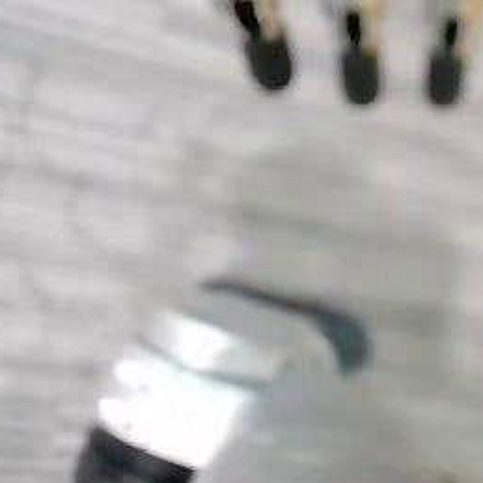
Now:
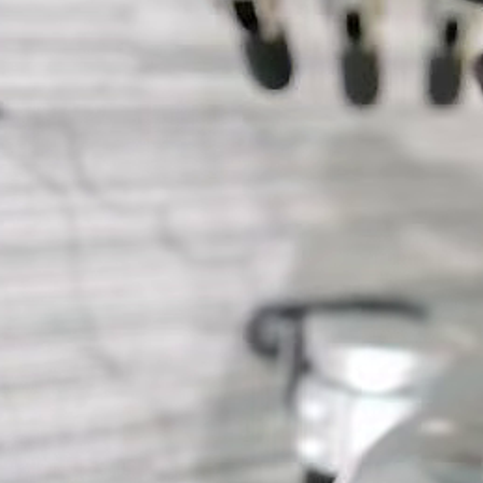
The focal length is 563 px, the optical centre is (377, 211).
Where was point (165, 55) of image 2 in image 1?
[187, 19]
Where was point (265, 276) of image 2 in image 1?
[223, 254]
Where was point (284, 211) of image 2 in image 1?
[258, 198]
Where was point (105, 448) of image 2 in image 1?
[16, 380]
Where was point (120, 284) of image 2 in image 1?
[79, 223]
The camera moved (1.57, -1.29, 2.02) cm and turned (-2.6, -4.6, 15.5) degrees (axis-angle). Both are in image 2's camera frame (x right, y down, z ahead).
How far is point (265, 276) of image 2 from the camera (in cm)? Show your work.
Match in image 1: (223, 254)
Lens distortion: small
With the camera's turn undone = (223, 254) rotated by (2.6, 4.6, -15.5) degrees = (284, 261)
Disparity in x = 284 - 265 = 19 px
Pixels from centre = 284 - 377 = -93 px
Depth = (focal length · move right - pixels from centre · move ahead) / disparity = (563 · 1.57 - (-93) · 2.02) / 19 = (883.91 - (-187.86)) / 19 = 1071.77 / 19 = 56.4 cm
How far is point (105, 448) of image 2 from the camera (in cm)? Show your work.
Match in image 1: (16, 380)
Lens distortion: small
With the camera's turn undone = (16, 380) rotated by (2.6, 4.6, -15.5) degrees = (132, 425)
Disparity in x = 132 - 105 = 27 px
Pixels from centre = 132 - 377 = -245 px
Depth = (focal length · move right - pixels from centre · move ahead) / disparity = (563 · 1.57 - (-245) · 2.02) / 27 = (883.91 - (-494.9)) / 27 = 1378.81 / 27 = 51.1 cm
